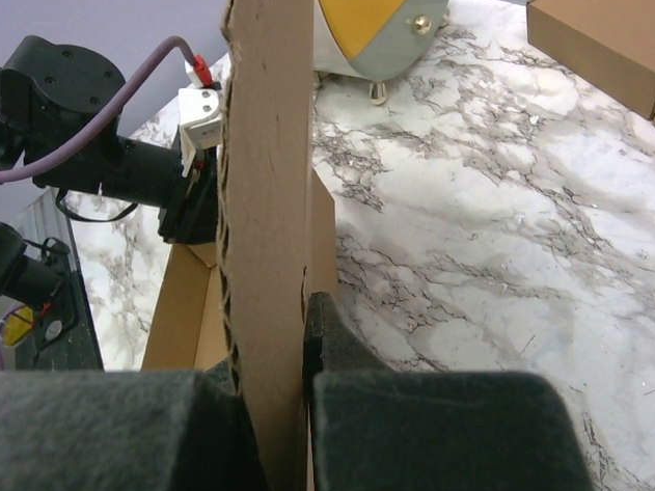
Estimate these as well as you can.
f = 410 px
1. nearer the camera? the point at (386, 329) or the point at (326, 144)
point at (386, 329)
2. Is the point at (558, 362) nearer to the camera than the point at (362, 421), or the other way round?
point at (362, 421)
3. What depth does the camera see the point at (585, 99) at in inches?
16.2
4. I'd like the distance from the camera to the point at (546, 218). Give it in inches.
14.4
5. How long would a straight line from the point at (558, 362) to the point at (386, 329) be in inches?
5.5
